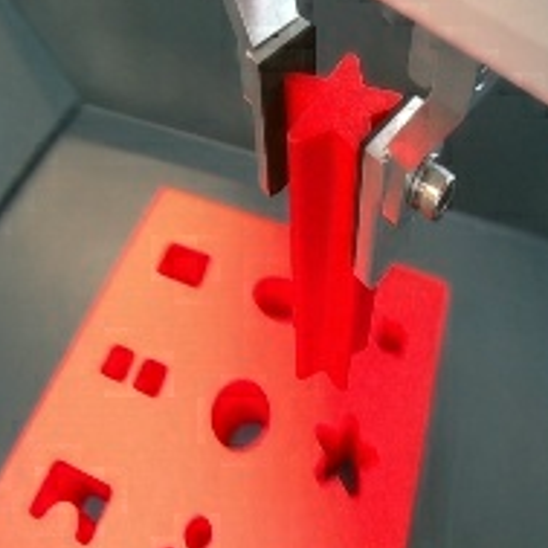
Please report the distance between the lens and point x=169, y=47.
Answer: About 440 millimeters.
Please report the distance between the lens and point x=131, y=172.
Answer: About 464 millimeters.
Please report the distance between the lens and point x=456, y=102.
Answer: About 97 millimeters.
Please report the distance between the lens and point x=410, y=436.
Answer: About 261 millimeters.
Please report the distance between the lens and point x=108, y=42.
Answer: About 466 millimeters.
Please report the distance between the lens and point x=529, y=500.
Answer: About 285 millimeters.
